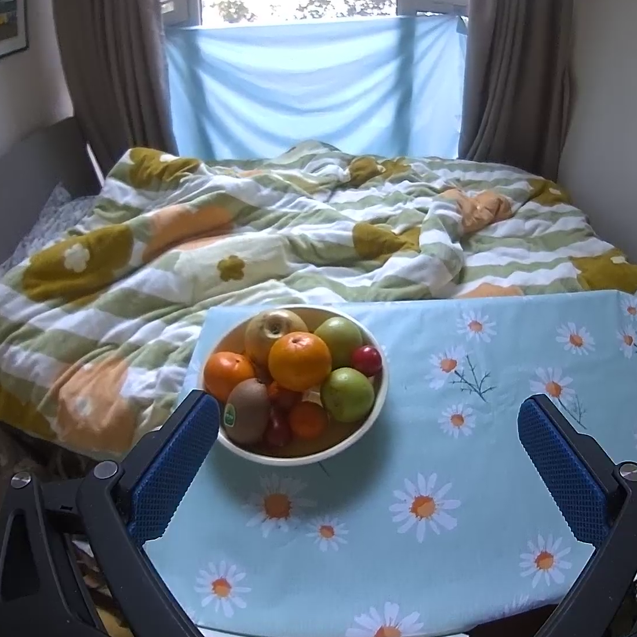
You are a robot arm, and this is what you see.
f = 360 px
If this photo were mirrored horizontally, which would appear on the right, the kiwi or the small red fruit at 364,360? the kiwi
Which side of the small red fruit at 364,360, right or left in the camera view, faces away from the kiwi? right
